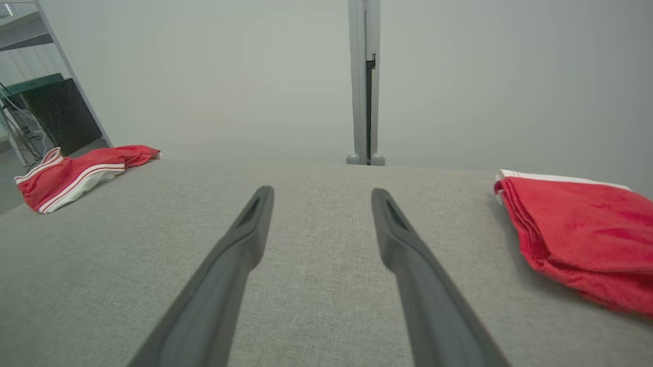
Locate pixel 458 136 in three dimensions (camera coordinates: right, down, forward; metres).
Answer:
(0.336, -0.109, 0.623)

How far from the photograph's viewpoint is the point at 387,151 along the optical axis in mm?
700

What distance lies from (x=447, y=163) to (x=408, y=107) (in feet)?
0.62

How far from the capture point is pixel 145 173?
482mm

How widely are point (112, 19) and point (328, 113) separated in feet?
2.25

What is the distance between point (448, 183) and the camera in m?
0.35

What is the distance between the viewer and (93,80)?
830mm

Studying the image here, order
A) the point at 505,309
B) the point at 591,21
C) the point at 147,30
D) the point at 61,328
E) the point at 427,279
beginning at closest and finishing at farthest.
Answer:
the point at 427,279
the point at 505,309
the point at 61,328
the point at 591,21
the point at 147,30

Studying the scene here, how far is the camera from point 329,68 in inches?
24.17

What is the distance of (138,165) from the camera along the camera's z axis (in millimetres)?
538

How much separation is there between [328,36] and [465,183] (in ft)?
1.47

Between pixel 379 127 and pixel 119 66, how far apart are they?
2.752ft

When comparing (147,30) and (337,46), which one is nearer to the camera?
(337,46)

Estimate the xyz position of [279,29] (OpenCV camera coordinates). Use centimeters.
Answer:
(-11.0, -36.2, 59.7)

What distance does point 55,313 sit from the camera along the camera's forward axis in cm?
22.6

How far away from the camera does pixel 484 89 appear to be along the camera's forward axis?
1.814 feet

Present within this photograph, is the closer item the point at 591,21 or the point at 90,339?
the point at 90,339

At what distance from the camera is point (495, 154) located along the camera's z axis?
0.62 m

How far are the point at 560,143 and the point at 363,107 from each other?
0.47 m

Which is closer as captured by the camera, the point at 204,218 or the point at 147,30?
the point at 204,218

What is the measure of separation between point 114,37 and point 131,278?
0.83 m

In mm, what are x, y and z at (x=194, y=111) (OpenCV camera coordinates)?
(-417, -217, 789)

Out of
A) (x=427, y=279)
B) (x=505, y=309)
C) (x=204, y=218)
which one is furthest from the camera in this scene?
(x=204, y=218)
